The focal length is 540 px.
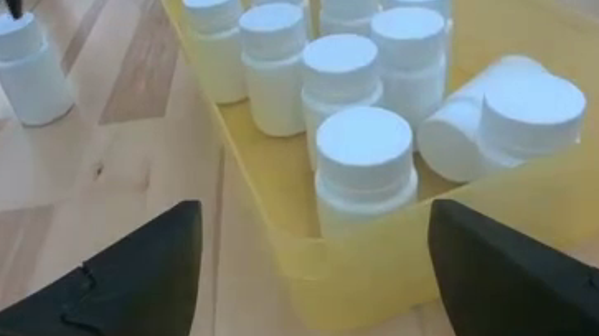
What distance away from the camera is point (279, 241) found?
18.3 cm

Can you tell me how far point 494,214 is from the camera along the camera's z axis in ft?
0.662

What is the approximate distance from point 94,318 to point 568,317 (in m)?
0.056

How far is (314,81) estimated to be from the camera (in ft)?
0.824

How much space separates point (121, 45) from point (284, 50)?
0.220 metres

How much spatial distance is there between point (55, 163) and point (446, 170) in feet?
0.768

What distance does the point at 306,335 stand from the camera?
0.739 ft

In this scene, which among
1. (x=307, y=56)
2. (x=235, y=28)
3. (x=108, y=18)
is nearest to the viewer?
(x=307, y=56)

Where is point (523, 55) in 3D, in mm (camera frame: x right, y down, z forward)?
(126, -64, 306)

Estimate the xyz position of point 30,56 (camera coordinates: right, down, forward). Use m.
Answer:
(-0.176, -0.073, 0.334)

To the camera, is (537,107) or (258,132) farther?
(258,132)

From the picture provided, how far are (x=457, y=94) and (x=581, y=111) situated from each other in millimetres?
72

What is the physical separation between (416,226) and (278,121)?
142mm

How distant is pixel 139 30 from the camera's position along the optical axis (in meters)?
0.464

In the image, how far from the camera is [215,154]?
0.320 meters

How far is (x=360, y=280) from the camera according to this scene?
199 millimetres

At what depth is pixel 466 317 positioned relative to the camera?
9.4 cm

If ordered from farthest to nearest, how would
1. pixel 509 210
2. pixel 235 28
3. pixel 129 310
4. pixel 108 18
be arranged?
pixel 108 18
pixel 235 28
pixel 509 210
pixel 129 310

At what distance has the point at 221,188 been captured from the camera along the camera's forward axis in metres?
0.296

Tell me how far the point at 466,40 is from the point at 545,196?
178mm

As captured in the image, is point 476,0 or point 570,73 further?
point 476,0

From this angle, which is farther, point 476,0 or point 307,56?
point 476,0

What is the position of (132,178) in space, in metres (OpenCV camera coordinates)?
(-0.098, 0.006, 0.310)
